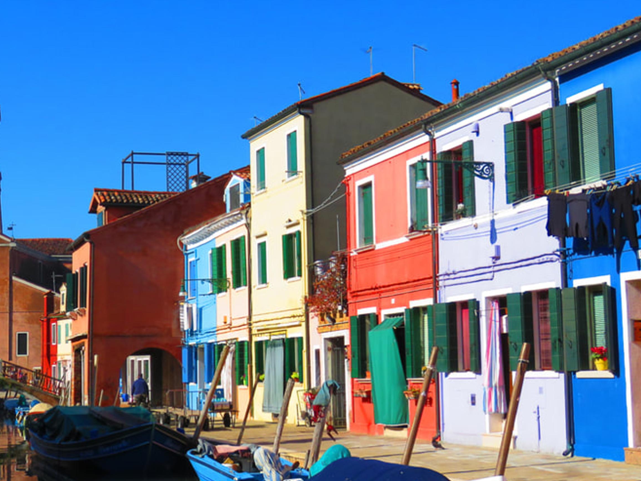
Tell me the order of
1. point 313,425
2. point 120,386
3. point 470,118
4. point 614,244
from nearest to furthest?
point 614,244 → point 470,118 → point 313,425 → point 120,386

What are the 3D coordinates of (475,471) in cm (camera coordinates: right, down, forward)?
(222, 332, 1584)

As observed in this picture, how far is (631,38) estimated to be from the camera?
15500mm

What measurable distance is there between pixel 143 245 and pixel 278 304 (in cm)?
1189

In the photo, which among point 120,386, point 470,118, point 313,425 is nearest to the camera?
point 470,118

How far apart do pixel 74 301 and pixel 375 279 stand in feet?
73.2

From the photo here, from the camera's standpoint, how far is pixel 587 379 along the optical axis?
16.6 metres

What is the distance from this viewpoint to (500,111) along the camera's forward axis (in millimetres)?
19023

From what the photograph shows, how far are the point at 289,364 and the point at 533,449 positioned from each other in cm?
1103

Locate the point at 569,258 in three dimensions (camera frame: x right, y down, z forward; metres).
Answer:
(3.87, 0.28, 17.09)

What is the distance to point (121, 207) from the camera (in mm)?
42142

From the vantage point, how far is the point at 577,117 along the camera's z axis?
56.1 feet

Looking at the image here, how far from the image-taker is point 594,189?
16.3 metres

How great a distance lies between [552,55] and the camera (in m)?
17.2

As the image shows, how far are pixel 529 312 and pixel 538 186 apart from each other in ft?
6.85

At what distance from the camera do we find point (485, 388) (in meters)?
19.5

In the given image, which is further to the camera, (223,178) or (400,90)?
(223,178)

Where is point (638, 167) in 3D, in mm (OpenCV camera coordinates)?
(4493, -1039, 15591)

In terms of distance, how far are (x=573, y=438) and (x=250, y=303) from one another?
15.6 meters

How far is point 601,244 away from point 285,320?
13.2m

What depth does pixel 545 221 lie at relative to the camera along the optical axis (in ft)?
58.1

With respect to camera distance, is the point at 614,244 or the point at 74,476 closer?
the point at 614,244

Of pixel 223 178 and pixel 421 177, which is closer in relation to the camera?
pixel 421 177
